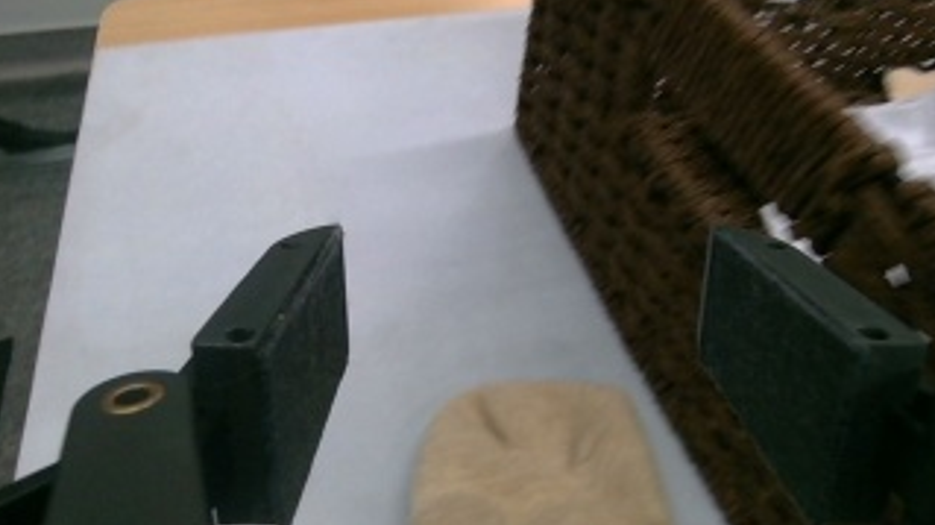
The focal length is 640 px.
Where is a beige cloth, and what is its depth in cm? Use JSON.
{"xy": [540, 505], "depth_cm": 18.2}
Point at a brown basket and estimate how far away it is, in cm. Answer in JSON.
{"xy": [690, 80], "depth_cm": 17.2}
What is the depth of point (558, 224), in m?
0.276
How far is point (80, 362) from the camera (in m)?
0.222
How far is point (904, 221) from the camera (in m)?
0.119
